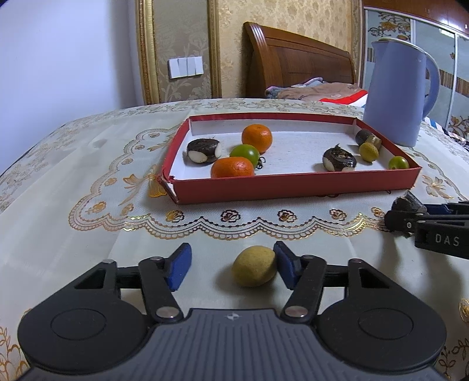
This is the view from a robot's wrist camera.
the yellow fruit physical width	0.029m
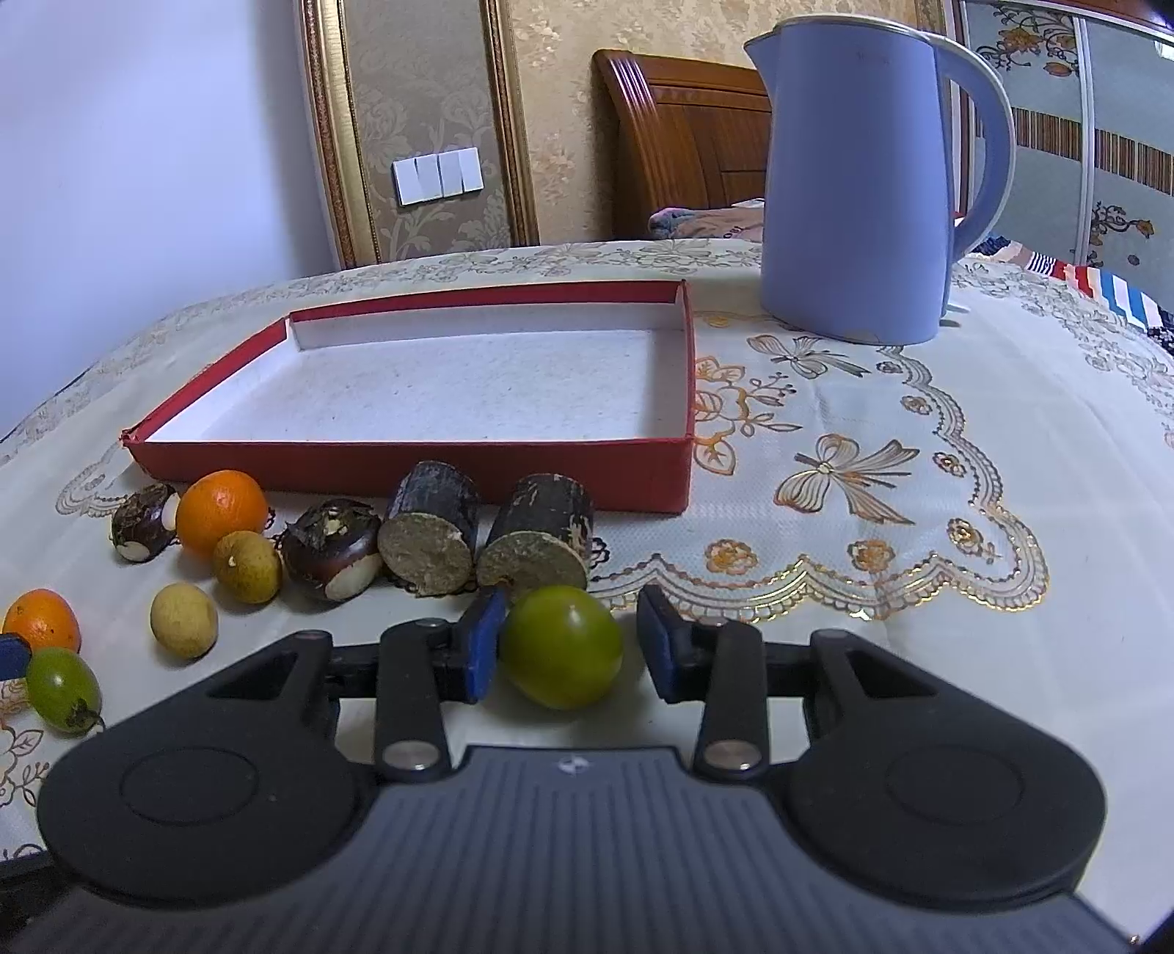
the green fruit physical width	0.029m
